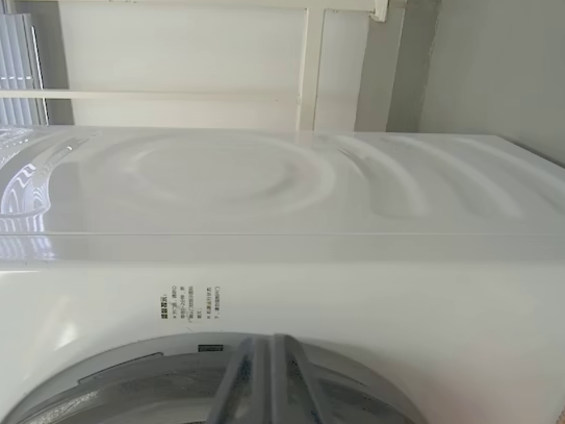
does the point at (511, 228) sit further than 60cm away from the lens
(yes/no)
no

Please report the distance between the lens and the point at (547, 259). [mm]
391mm

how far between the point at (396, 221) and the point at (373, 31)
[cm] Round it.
81cm

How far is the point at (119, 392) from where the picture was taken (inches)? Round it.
14in

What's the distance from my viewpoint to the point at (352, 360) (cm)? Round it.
38cm

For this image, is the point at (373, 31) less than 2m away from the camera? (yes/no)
yes

